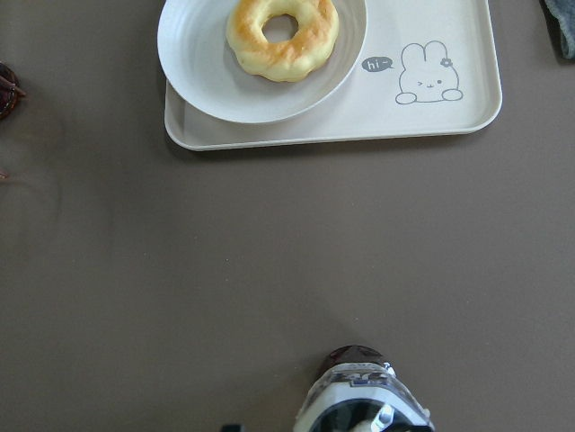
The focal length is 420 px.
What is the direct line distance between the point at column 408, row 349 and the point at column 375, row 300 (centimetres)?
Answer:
4.6
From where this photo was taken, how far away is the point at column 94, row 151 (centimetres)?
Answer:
41.1
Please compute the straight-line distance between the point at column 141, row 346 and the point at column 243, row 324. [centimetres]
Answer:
9.2
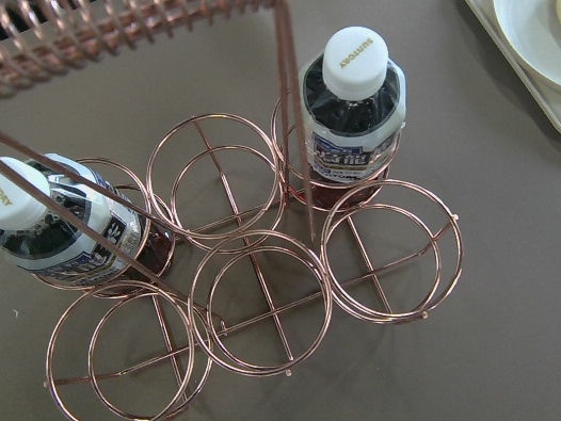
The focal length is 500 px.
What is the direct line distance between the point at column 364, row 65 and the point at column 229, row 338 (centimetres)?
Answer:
26.1
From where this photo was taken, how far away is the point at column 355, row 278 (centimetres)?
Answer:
40.8
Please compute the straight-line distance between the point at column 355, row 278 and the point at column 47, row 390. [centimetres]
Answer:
26.2
